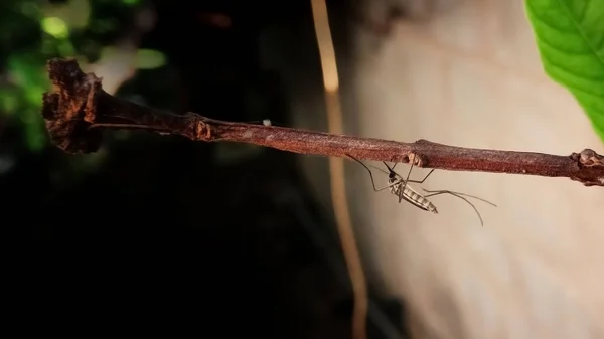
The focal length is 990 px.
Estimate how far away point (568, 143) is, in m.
0.139
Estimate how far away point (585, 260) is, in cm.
14.2
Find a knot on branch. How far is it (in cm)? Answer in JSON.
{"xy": [71, 107], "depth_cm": 9.6}
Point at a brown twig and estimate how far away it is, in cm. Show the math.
Location: (115, 112)
Endpoints: (46, 104), (602, 176)
Size in pixels = √((602 − 46)² + (176 − 104)²) = 561 px
Physical size ≈ 5.7 cm
Depth = focal length × physical size / size in pixels = 990 × 5.7 / 561 = 10.1 cm
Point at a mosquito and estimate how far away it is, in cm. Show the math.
Location: (413, 194)
Endpoints: (346, 154), (495, 206)
Size in pixels = √((495 − 346)² + (206 − 154)²) = 158 px
Physical size ≈ 1.9 cm
Depth = focal length × physical size / size in pixels = 990 × 1.9 / 158 = 11.9 cm
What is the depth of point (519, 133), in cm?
15.1
